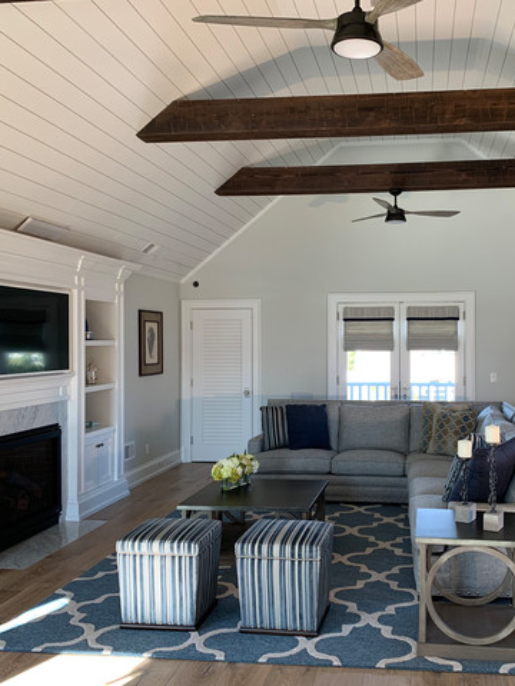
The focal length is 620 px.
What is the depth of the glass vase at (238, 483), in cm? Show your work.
Edges: (219, 483), (253, 475)
Real size ≈ 25.2 cm
Size in pixels = √((253 − 219)² + (483 − 475)²) = 35 px
Depth = focal length × real size / size in pixels = 620 × 25.2 / 35 = 446.4 cm
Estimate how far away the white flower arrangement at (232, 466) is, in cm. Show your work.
Edges: (211, 474), (258, 462)
Real size ≈ 35.0 cm
Size in pixels = √((258 − 211)² + (474 − 462)²) = 49 px
Depth = focal length × real size / size in pixels = 620 × 35.0 / 49 = 442.9 cm
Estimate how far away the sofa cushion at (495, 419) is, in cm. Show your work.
Edges: (485, 406), (503, 437)
Real size ≈ 32.3 cm
Size in pixels = √((503 − 485)² + (437 − 406)²) = 36 px
Depth = focal length × real size / size in pixels = 620 × 32.3 / 36 = 556.3 cm
